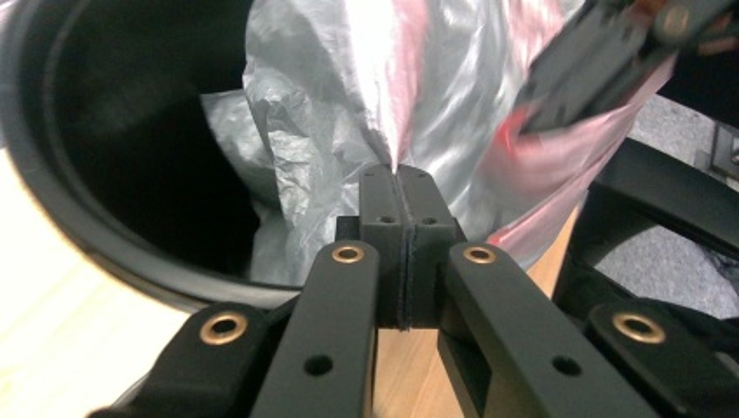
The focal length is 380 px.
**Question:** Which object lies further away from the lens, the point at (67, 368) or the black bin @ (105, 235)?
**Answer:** the point at (67, 368)

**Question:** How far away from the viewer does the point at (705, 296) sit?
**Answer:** 117.6cm

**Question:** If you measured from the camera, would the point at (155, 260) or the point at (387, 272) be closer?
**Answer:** the point at (387, 272)

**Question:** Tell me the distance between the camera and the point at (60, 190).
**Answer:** 13.0cm

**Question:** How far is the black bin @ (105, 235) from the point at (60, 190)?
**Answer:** 2.5cm

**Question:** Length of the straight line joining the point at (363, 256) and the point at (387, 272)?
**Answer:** 1.5cm

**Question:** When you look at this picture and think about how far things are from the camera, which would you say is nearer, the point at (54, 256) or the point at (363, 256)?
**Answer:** the point at (363, 256)

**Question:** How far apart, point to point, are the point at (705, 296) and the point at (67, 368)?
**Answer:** 157.8cm

